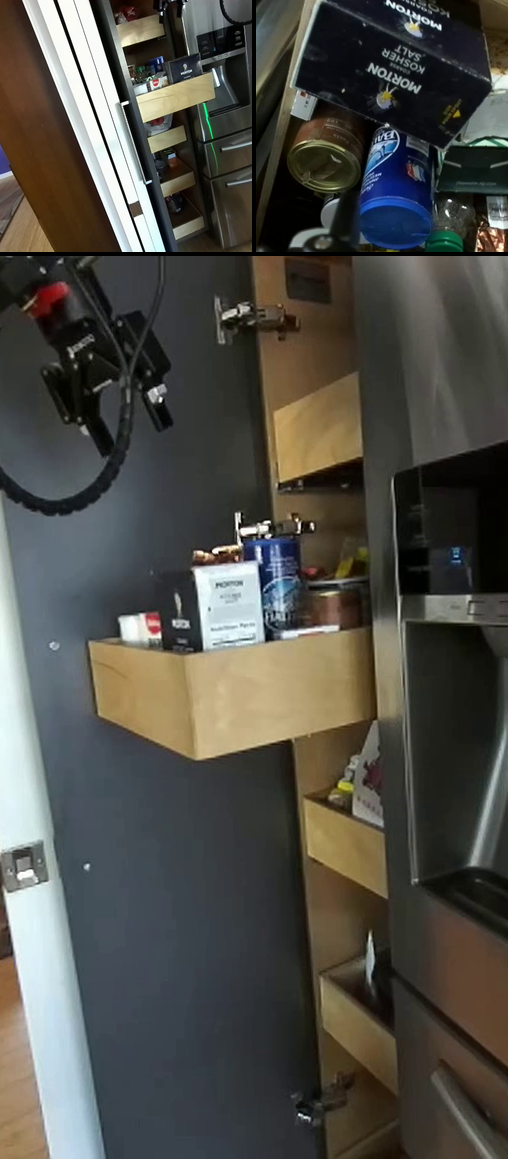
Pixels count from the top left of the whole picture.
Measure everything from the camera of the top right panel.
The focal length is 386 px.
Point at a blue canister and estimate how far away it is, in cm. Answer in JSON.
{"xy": [396, 192], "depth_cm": 34.2}
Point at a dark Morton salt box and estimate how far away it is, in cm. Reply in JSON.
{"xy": [393, 60], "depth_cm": 26.4}
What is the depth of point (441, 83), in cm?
27.4
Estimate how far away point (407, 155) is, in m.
0.376
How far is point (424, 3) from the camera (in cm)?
31.8
